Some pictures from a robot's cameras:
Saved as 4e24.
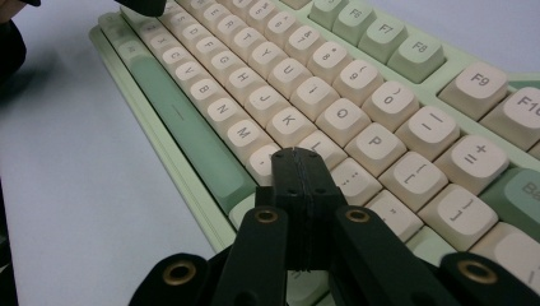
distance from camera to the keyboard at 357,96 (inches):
4.9
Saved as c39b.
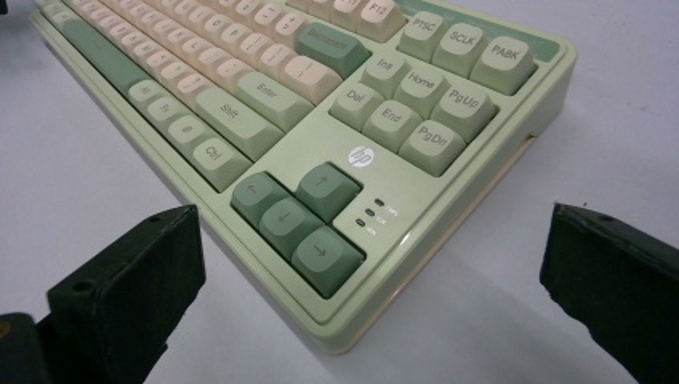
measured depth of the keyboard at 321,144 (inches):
5.6
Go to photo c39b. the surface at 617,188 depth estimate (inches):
5.4
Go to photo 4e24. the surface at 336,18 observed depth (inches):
5.8
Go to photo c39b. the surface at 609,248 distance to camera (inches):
2.7
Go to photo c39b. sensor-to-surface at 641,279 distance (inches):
2.5
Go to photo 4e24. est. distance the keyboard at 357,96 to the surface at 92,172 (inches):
6.3
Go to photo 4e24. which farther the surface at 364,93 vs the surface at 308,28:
surface at 308,28
